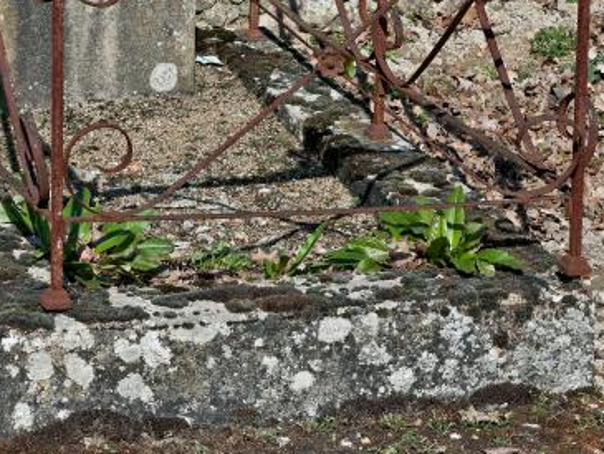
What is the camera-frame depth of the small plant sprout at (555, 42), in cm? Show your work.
Edge pixels: (530, 44), (574, 44)
Real size parallel to the image plane: about 17.6 cm
Size in pixels = 574 - 530 = 44 px
Focal length: about 1850 px
Distance = focal length * real size / size in pixels = 1850 * 17.6 / 44 = 740.0 cm
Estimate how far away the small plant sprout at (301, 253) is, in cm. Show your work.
Edge pixels: (263, 271), (324, 230)
Real size parallel to the image plane: about 20.3 cm
Size in pixels = sqrt((324 - 263)^2 + (271 - 230)^2) = 73 px
Distance = focal length * real size / size in pixels = 1850 * 20.3 / 73 = 514.5 cm
